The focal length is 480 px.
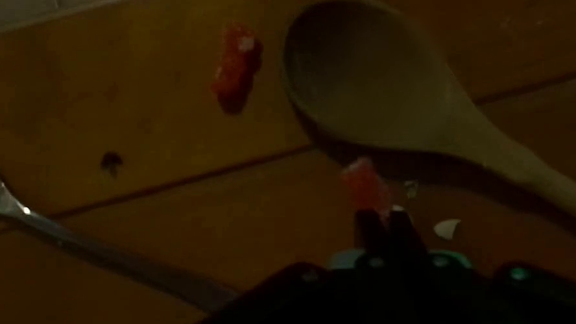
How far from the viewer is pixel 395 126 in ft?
0.667

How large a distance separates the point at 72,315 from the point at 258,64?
0.462 feet

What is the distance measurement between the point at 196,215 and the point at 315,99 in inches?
2.92

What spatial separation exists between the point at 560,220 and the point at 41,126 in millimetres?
233

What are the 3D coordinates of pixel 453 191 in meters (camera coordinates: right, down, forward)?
(0.074, 0.013, 0.211)

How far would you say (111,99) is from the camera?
0.689ft

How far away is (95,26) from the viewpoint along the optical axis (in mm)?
209

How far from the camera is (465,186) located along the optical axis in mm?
211

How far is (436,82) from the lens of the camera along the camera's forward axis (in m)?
0.200

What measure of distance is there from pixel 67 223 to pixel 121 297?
0.134ft

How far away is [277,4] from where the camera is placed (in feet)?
0.681

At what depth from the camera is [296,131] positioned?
0.688 feet

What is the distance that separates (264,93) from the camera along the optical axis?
0.685ft

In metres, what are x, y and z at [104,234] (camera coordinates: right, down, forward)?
(-0.082, 0.032, 0.214)

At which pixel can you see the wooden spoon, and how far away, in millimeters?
(360, 73), 203 millimeters
